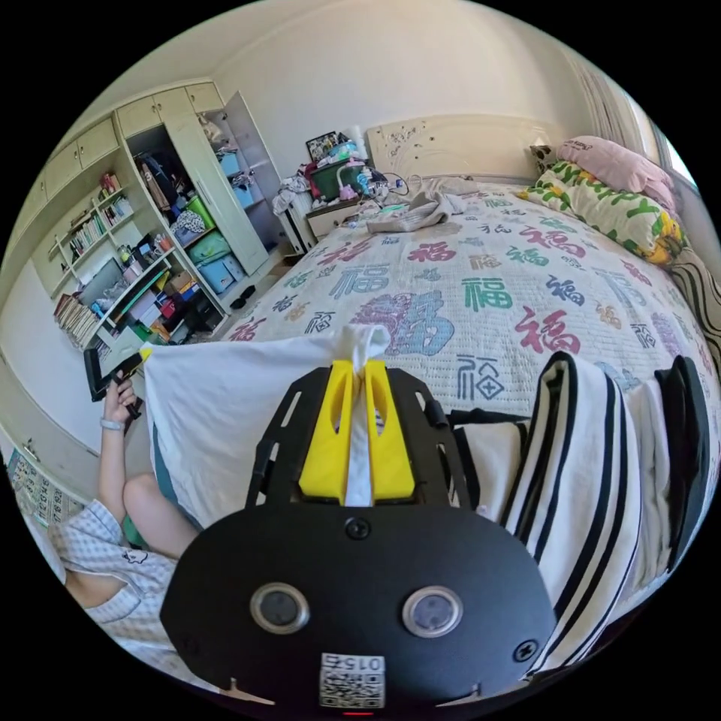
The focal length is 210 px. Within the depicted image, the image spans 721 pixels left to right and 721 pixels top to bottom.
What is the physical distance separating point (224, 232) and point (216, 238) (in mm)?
101

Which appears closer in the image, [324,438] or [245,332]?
[324,438]

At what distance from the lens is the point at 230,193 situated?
156.0 centimetres

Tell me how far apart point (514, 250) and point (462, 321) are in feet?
1.124

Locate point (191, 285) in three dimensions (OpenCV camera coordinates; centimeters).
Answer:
(-158.7, -75.4, 153.0)

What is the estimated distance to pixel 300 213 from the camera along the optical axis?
1600 mm

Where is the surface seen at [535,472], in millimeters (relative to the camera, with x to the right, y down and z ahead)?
(123, 75, 107)

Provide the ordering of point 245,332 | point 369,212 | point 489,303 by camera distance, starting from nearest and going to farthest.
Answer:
1. point 489,303
2. point 245,332
3. point 369,212

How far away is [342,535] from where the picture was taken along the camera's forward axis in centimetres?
4.2

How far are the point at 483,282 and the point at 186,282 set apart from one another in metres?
2.276

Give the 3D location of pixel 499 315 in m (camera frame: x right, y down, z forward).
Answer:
(0.244, -0.091, 0.323)

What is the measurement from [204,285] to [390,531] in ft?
7.744

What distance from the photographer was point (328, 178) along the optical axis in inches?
54.75

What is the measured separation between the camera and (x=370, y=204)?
120.3cm

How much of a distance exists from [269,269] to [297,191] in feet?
3.513

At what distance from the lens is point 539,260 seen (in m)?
0.370

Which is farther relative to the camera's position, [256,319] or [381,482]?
[256,319]

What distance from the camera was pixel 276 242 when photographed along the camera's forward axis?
2.504 metres

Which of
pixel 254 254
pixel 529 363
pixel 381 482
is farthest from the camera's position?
pixel 254 254

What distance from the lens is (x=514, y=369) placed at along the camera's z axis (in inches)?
10.25

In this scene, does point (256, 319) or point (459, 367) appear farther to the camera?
point (256, 319)

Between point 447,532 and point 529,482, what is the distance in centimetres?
12.2

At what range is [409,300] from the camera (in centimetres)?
41.6
